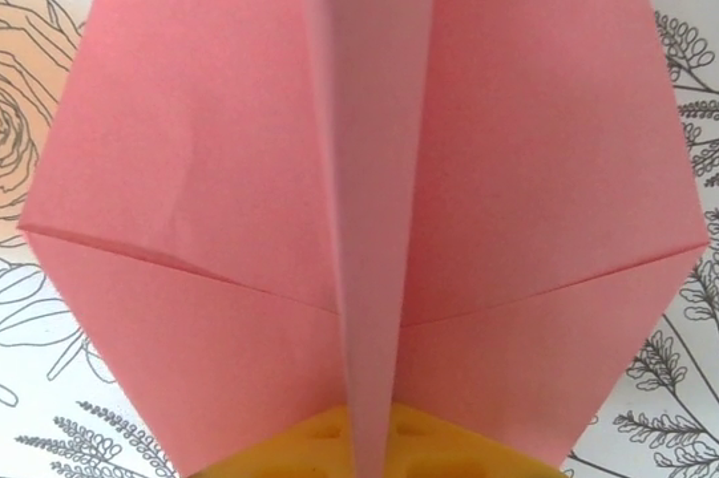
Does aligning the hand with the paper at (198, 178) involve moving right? No
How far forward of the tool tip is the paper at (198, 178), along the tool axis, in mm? 7
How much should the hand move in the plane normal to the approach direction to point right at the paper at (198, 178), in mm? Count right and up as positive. -26, 45
